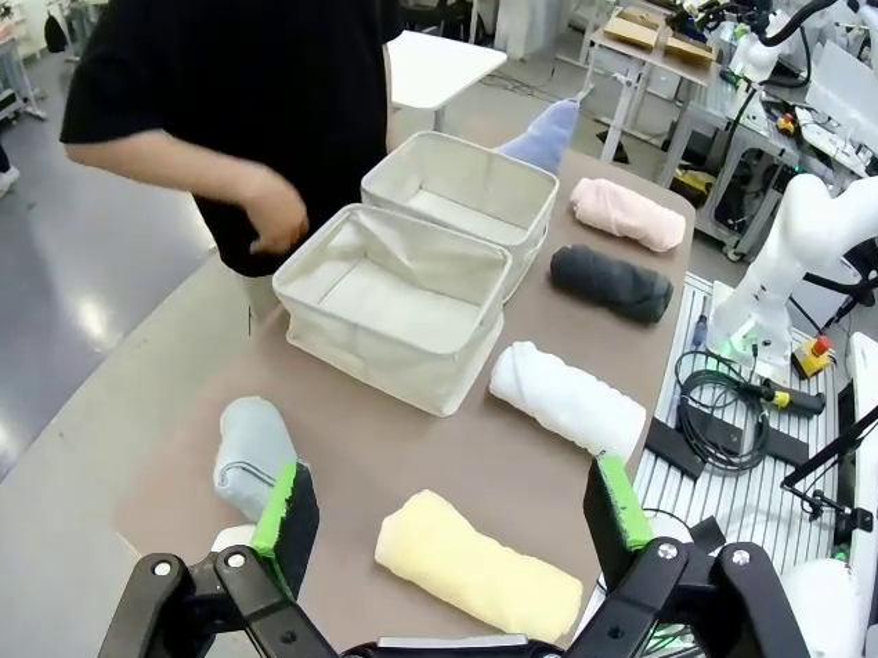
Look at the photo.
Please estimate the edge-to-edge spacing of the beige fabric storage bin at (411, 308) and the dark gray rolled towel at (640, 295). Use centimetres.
About 11.9 centimetres.
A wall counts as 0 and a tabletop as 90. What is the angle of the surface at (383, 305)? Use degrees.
About 89 degrees.
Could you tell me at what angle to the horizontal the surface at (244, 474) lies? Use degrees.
About 70 degrees.
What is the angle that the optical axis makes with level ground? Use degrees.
About 52 degrees.
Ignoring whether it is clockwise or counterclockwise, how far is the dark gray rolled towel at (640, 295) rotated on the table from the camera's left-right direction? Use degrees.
About 25 degrees.
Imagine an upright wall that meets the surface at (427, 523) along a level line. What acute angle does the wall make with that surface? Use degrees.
About 82 degrees.
